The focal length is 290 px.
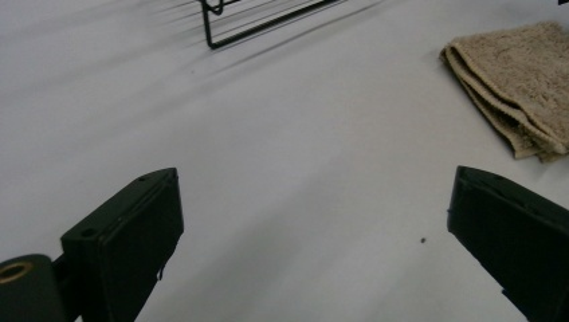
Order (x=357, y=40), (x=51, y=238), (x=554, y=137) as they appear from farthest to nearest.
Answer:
1. (x=357, y=40)
2. (x=554, y=137)
3. (x=51, y=238)

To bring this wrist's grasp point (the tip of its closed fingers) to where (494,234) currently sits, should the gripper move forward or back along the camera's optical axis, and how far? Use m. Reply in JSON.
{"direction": "back", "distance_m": 0.039}

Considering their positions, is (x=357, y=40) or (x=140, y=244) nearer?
(x=140, y=244)

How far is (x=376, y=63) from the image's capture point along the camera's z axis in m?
0.244

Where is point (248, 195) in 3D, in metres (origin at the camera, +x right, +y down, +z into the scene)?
(-0.020, 0.019, 0.164)

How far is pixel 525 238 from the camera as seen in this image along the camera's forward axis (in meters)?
0.067

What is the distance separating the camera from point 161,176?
85mm

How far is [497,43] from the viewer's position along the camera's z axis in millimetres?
246

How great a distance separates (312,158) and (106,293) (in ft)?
0.451

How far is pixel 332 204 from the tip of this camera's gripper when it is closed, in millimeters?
58

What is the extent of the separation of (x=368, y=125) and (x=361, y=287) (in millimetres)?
109

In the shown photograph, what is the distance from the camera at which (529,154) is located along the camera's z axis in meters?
0.201

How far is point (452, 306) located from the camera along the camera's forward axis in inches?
5.59

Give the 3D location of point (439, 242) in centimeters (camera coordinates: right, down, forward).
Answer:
(8.6, 4.5, 16.0)

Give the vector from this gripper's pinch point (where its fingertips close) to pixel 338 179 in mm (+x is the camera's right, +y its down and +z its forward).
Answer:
(23, 3, 63)

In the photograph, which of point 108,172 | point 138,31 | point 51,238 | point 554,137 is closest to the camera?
point 51,238

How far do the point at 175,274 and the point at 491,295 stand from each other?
0.518 ft

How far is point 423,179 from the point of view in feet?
0.600

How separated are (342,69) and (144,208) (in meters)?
0.202

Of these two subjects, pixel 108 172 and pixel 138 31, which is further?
pixel 138 31

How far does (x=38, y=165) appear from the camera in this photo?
0.160 m

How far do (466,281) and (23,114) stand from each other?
272 millimetres

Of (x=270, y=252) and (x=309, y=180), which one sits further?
(x=309, y=180)

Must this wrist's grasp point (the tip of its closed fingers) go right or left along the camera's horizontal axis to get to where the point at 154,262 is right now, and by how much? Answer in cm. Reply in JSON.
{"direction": "left", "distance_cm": 4.4}

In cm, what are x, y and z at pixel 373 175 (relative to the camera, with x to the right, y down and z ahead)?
(5.5, 0.9, 18.1)

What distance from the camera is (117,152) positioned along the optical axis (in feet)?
0.558

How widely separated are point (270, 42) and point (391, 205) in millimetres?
164
